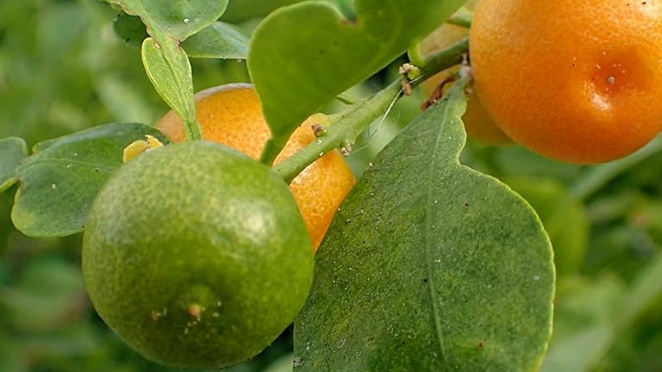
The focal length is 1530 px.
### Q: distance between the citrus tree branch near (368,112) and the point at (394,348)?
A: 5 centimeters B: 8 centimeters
A

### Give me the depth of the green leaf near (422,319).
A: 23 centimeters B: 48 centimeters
A

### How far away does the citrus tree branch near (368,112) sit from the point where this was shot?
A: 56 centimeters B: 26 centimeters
B

